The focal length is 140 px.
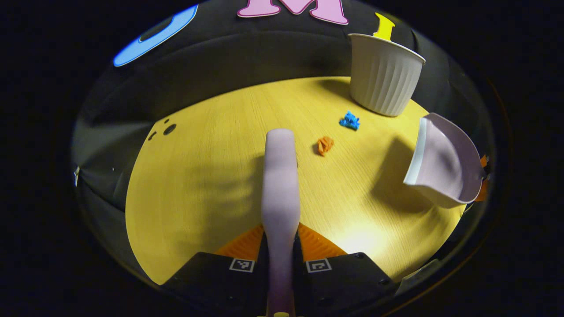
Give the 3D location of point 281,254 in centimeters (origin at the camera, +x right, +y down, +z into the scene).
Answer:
(0.0, 8.6, 9.3)

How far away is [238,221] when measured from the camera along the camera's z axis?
0.174 meters

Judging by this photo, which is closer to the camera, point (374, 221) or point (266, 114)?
point (374, 221)

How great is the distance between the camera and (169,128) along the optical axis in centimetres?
34.7

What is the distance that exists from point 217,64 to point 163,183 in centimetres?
38.0

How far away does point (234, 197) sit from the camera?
0.199 metres

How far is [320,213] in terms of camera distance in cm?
17.4

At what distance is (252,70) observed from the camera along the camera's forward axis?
0.338 metres

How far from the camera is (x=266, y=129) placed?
28.7cm

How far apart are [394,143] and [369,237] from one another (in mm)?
230

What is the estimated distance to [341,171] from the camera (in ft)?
0.704

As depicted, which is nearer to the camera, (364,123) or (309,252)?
(309,252)

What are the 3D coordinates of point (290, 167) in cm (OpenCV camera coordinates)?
(0.8, 0.6, 13.3)

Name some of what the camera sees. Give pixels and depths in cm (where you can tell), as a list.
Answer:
- white ribbed garbage bin [383,75]
- orange scrap [325,145]: 22.8 cm
- yellow wooden desktop [198,185]: 21.5 cm
- pale lilac broom [278,185]: 12.1 cm
- dustpan [440,167]
- blue scrap [350,120]: 26.1 cm

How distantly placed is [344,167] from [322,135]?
0.086 m

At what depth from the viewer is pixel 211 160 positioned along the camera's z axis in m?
0.250

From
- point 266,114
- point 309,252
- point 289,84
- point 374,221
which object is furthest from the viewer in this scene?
point 289,84

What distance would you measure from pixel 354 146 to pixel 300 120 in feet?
0.428
